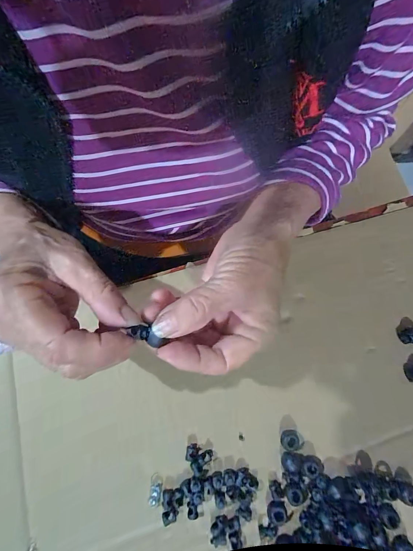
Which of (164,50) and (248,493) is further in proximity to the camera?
(248,493)

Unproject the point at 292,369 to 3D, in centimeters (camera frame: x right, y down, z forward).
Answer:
(8.5, 9.2, 27.6)

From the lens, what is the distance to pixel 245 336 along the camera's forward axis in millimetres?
183

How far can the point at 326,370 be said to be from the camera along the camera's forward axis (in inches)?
10.75

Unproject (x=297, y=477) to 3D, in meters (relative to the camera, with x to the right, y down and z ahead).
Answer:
(0.077, 0.170, 0.237)

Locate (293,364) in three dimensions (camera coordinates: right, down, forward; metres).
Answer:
(0.086, 0.088, 0.277)

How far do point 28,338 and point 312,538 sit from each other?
25.5 centimetres

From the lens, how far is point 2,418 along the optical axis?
48.5 cm

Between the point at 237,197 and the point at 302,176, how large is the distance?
0.187 ft

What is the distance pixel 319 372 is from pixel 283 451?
7.8cm

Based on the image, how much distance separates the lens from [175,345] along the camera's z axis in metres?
0.17

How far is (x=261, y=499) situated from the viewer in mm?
237

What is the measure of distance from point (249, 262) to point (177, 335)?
62 mm

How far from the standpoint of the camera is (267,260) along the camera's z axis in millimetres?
177

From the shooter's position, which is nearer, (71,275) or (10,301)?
(10,301)

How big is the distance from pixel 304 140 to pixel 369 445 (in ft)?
0.90

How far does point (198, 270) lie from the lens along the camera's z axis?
0.952 ft

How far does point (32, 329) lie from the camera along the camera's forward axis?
0.456ft

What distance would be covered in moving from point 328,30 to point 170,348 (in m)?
0.20

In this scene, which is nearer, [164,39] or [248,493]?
[164,39]

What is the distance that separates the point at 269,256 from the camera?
0.583ft
